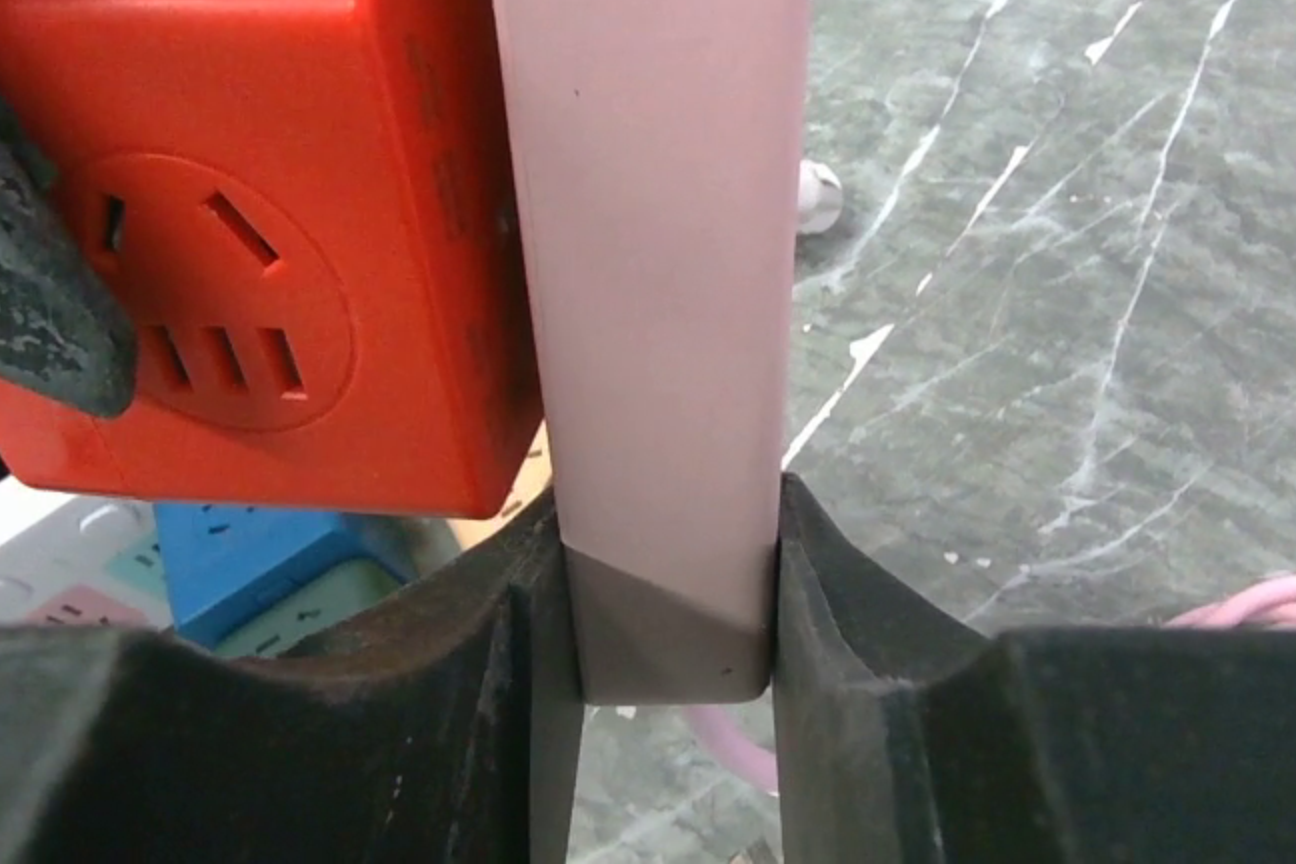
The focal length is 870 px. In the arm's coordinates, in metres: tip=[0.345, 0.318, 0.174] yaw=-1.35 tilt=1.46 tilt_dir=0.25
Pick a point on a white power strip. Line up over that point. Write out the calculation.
White power strip: pixel (33, 555)
Where the gripper would land: (684, 488)
Error right in the picture ≈ -0.248 m
Error up in the picture ≈ 0.041 m (measured in the arm's xy plane; from this camera angle, the point appears below the landing spot)
Picture right, in the arm's axes = (cos(yaw), sin(yaw)) = (cos(-1.35), sin(-1.35)) = (0.219, -0.976)
Picture up, in the arm's axes = (-sin(yaw), cos(yaw)) = (0.976, 0.219)
Move = error right × picture right + error up × picture up = -0.248 × (0.219, -0.976) + 0.041 × (0.976, 0.219) = (-0.014, 0.251) m
Goal = tip + move = (0.345, 0.318) + (-0.014, 0.251) = (0.331, 0.569) m
Distance to move = √((-0.014)² + 0.251²) = 0.251 m
Lined up before moving (within 0.02 m)? 0.251 ≥ 0.02, so no
